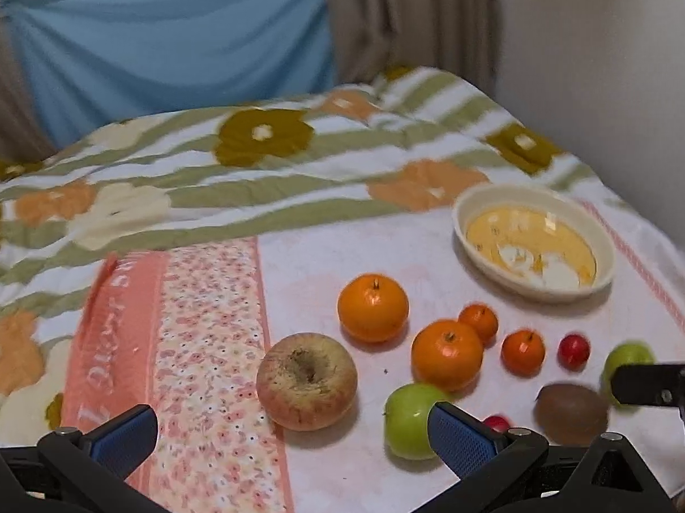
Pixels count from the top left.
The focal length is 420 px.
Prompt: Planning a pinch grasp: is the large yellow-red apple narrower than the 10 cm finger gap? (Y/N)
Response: Y

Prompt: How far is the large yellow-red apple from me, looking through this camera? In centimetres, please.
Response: about 27.8 cm

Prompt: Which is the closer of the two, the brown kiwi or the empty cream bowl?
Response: the brown kiwi

